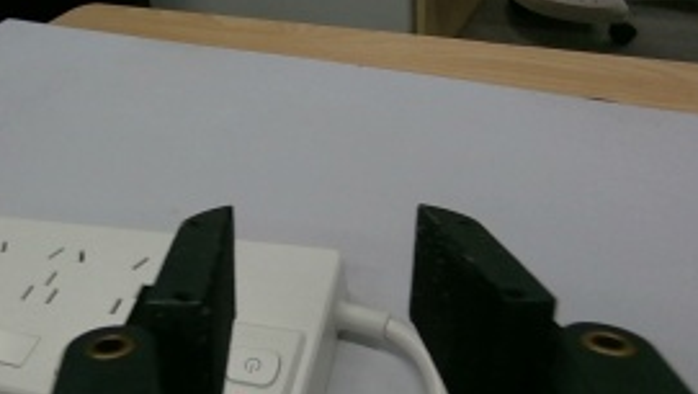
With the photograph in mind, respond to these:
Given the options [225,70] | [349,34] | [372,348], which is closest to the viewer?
[372,348]

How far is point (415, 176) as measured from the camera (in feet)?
0.981

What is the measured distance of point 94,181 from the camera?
318 millimetres

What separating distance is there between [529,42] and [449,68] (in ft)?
4.667

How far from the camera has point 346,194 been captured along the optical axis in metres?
0.292

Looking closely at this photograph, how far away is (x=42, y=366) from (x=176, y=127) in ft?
0.648

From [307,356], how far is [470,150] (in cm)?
16.7

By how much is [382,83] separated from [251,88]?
0.090 meters

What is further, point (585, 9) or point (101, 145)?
point (585, 9)

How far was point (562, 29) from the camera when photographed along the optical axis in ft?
5.637

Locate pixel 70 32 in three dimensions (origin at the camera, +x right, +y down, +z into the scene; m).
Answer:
(-0.264, -0.157, 0.507)

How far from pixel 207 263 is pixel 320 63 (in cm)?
34.4

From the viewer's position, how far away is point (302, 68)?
0.404 m

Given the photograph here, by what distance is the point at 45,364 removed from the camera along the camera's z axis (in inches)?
7.50

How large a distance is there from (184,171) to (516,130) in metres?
0.189

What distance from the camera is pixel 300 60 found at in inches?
16.29

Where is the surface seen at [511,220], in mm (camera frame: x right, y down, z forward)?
(74, 11, 270)

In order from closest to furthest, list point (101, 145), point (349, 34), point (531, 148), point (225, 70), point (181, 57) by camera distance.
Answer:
point (531, 148), point (101, 145), point (225, 70), point (181, 57), point (349, 34)

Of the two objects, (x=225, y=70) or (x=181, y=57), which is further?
(x=181, y=57)

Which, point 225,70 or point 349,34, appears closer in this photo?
point 225,70

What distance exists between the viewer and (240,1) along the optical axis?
156.5 cm

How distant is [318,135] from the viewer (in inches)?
13.21

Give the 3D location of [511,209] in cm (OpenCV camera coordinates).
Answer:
(7.5, 0.6, 27.5)
